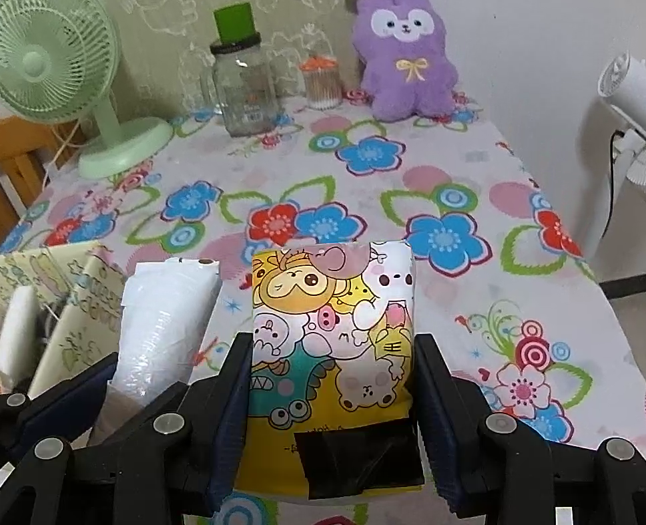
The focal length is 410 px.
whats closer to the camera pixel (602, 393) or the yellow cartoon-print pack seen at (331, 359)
the yellow cartoon-print pack seen at (331, 359)
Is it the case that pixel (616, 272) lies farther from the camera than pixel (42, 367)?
yep
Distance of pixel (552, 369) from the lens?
9.7 inches
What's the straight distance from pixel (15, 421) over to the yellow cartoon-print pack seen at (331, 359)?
3.9 inches
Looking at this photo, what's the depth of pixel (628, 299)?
42.0 inches
